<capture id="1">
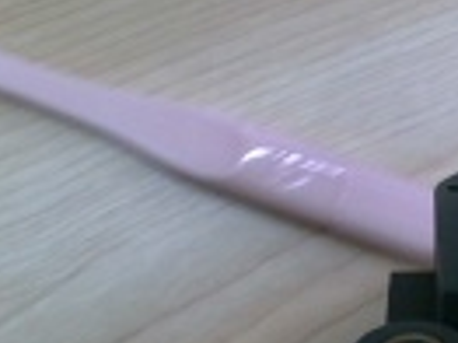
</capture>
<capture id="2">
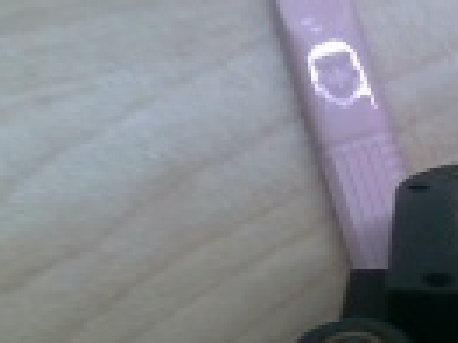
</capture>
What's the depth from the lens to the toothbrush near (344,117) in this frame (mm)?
121

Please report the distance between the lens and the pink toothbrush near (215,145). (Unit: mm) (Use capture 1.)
136

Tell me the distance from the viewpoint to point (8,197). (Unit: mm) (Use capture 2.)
127

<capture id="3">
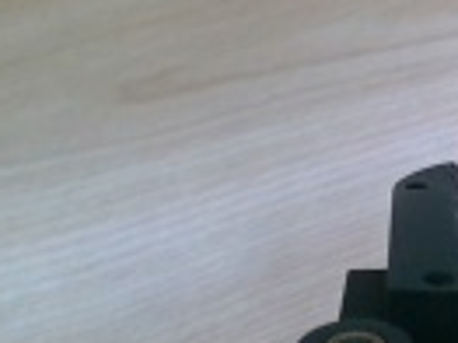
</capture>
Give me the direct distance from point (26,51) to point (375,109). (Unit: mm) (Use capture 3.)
96

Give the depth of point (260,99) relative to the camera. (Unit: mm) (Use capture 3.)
223

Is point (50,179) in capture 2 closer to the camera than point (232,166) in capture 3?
Yes.

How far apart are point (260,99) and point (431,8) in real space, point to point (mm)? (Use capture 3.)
61

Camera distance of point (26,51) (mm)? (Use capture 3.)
229

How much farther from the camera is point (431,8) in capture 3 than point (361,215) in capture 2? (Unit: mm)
111

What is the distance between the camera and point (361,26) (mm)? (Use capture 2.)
124

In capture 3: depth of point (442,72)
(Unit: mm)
224

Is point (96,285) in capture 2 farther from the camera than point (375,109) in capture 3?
No.

